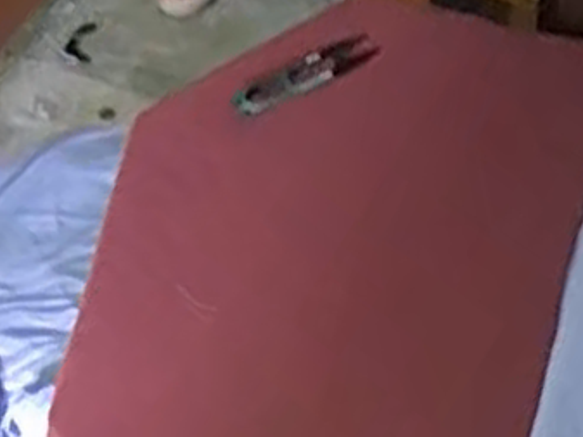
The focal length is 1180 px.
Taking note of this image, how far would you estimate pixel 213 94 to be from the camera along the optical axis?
80.3 centimetres

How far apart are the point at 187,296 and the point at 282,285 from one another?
58mm

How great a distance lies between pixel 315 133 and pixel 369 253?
97 millimetres

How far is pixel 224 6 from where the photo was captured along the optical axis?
1.95 meters

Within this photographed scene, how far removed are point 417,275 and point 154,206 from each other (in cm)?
17.2

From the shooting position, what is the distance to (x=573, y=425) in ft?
1.38

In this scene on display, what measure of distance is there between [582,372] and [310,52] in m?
0.45

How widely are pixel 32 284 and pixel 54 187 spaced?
10.2 cm

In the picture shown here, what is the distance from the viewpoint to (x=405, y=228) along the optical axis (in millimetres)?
743

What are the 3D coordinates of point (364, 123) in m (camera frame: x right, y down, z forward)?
(0.048, -0.062, 0.785)

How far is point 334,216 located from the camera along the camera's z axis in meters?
0.75

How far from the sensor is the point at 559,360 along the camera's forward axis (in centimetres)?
41.5

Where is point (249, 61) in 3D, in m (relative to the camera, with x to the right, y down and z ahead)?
(-0.028, -0.106, 0.816)

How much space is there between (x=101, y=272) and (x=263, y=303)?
0.337ft

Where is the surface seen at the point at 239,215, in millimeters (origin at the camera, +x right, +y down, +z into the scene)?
(-33, -2, 757)

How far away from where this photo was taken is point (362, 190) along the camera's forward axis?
0.76 m

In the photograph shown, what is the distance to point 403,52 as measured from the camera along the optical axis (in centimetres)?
79.9

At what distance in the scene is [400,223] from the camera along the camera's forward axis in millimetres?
745
